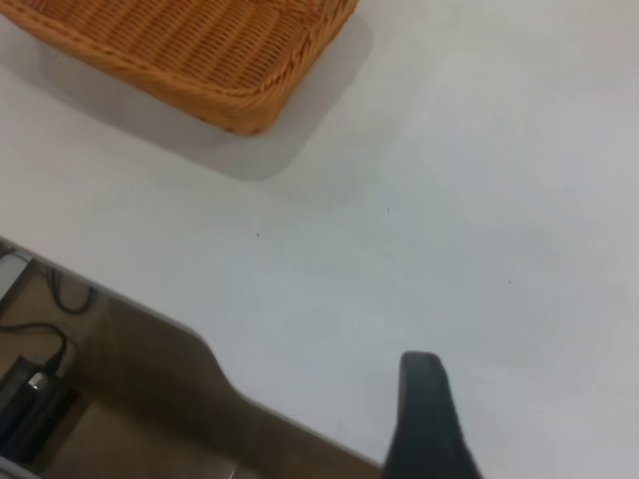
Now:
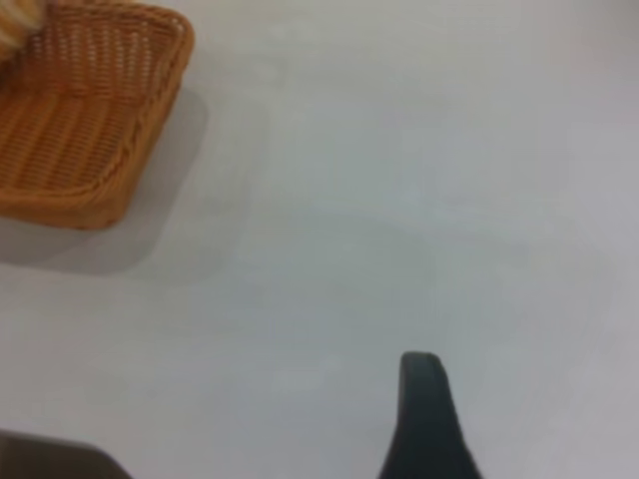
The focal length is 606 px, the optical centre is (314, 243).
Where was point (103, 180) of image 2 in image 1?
[264, 87]
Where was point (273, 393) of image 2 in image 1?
[368, 335]
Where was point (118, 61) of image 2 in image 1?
out of view
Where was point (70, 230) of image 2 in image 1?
[217, 128]
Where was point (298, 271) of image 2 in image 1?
[422, 225]
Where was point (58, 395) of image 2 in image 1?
[175, 278]
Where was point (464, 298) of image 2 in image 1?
[589, 298]
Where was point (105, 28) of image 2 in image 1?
out of view
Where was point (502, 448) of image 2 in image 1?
[585, 457]
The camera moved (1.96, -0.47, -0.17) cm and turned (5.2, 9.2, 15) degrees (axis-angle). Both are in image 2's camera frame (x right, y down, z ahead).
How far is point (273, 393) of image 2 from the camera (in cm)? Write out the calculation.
Same point in image 1: (368, 335)
Lens distortion: small
Corrected for the turn = (368, 335) rotated by (-5.2, -9.2, -15) degrees = (301, 386)
Shift in x = 301 − 273 = 28 px
Pixels from centre = 301 − 314 = -13 px
Depth = (focal length × move right − pixels from centre × move ahead) ÷ shift = (606 × 1.96 − (-13) × (-0.17)) ÷ 28 = (1187.76 − 2.21) ÷ 28 = 1185.55 ÷ 28 = 42.3 cm
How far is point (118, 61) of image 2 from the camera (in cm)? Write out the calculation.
Same point in image 1: out of view, so can't triangulate
Depth ≈ 51.1 cm
